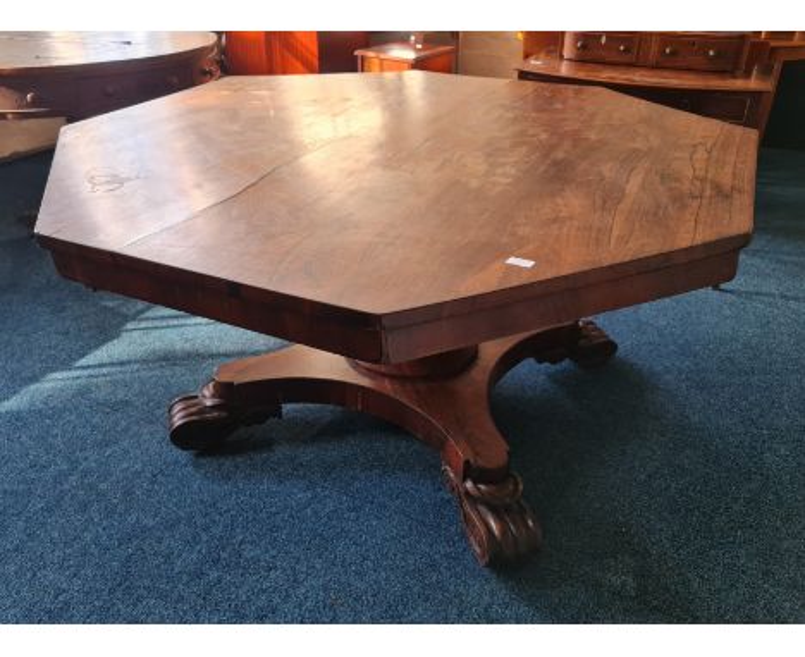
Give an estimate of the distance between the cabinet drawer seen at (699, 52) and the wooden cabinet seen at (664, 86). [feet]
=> 0.9 feet.
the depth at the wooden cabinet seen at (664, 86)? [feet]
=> 11.1 feet.
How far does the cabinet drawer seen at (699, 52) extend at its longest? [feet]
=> 1.1 feet.
